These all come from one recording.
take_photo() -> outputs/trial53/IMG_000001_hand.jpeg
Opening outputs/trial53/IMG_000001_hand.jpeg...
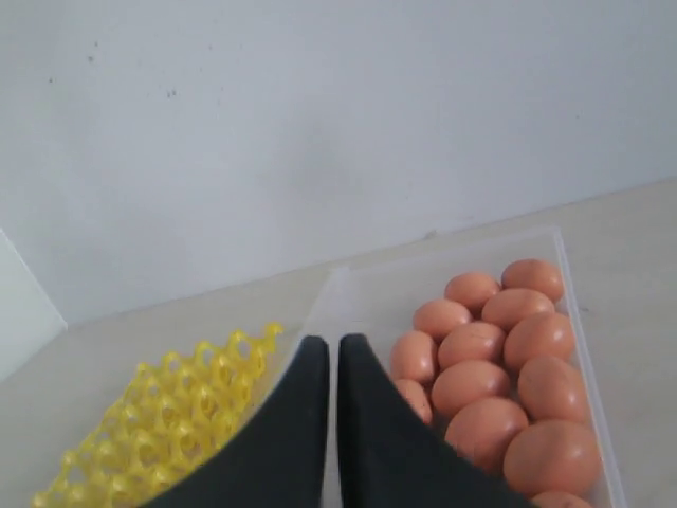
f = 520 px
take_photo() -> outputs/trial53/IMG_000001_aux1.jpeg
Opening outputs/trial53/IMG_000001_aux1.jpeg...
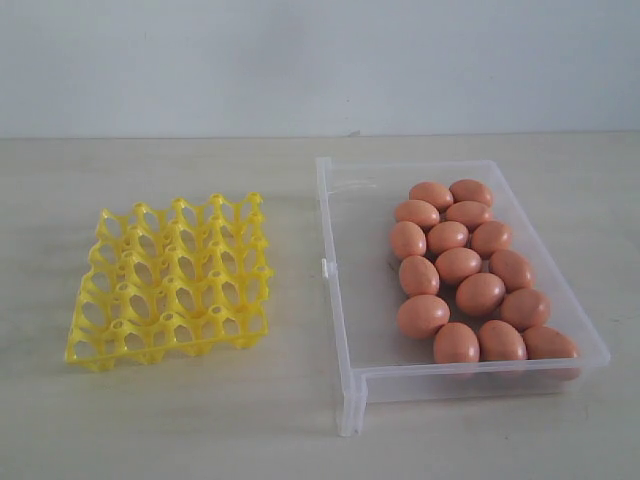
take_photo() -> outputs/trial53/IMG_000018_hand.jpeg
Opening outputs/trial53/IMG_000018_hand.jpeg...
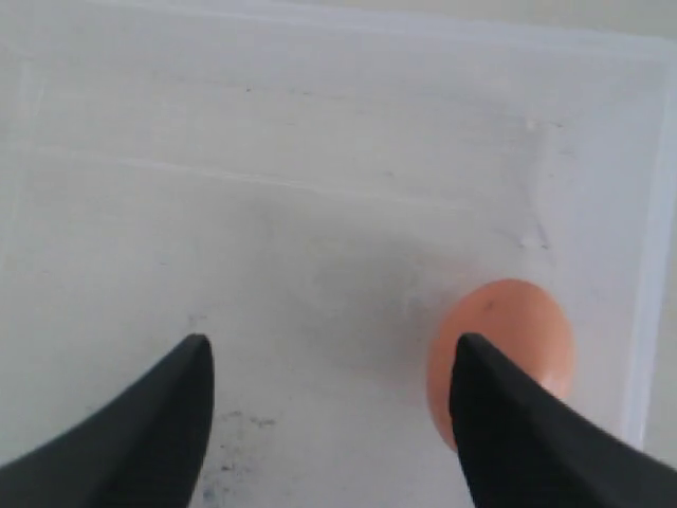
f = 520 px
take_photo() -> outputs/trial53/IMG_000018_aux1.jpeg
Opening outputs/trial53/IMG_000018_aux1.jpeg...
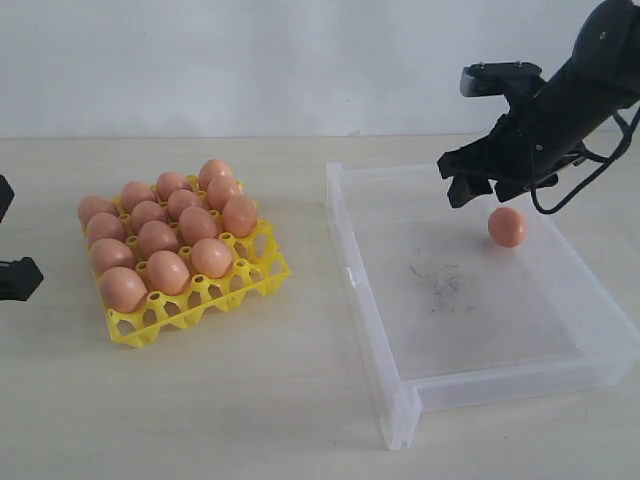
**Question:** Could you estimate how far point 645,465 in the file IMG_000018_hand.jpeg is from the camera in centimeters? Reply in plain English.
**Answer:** Somewhere near 7.2 centimeters.

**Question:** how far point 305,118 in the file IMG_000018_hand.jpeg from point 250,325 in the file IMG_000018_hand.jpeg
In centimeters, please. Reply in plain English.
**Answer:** About 8.6 centimeters.

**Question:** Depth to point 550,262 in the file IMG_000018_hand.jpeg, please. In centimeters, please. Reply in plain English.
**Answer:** Somewhere near 19.5 centimeters.

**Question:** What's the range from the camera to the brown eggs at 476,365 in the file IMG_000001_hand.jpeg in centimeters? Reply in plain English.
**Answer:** 39.6 centimeters or so.

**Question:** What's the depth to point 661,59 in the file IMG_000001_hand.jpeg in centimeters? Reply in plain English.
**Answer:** Roughly 53.2 centimeters from the viewpoint.

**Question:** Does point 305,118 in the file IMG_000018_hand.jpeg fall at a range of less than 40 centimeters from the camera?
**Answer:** Yes.

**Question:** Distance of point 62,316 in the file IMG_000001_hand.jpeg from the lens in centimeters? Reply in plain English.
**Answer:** I'd estimate 110.1 centimeters.

